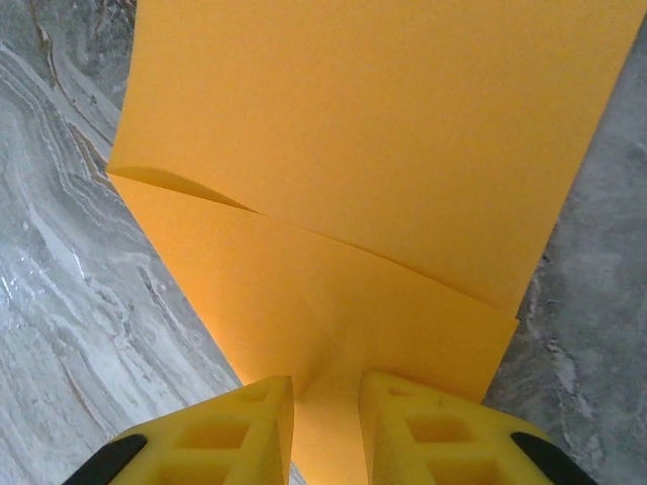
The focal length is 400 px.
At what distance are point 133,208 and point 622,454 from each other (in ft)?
0.404

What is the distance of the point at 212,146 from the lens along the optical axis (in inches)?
3.59

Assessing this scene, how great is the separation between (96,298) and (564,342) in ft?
0.406

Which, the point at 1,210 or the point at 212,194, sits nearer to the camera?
the point at 212,194

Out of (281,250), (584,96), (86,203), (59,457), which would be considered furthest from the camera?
(59,457)

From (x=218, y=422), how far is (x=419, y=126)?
6.7 cm

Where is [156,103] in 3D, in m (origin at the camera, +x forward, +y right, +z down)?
(0.094, -0.040, -0.033)

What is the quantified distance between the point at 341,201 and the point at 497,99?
35 millimetres

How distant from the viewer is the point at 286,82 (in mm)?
83

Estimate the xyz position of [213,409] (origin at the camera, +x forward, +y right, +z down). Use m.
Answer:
(0.073, -0.021, 0.031)

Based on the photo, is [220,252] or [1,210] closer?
[220,252]

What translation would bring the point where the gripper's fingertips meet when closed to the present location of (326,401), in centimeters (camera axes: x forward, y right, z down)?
(0.3, -0.1, 0.3)

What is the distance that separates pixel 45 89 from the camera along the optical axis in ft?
0.347

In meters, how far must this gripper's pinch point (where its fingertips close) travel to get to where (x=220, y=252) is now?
0.043

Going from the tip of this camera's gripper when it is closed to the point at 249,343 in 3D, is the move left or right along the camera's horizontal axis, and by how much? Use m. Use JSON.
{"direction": "left", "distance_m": 0.020}

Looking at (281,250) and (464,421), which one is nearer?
(464,421)

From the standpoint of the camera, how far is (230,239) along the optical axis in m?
0.095

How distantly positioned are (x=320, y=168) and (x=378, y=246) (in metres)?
0.021

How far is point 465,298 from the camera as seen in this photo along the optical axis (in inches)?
3.13

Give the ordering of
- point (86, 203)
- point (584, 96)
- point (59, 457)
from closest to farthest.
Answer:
point (584, 96) < point (86, 203) < point (59, 457)

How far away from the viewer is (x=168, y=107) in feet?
0.305

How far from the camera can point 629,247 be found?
6.9cm

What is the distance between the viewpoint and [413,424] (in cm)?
7.0

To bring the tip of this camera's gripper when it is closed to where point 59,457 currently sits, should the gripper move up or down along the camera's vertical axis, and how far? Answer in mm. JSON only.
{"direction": "down", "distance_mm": 45}

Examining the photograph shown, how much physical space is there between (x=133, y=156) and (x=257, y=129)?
1.39 inches

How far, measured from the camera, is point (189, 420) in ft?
0.227

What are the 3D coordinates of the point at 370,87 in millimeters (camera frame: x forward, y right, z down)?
(77, 9, -31)
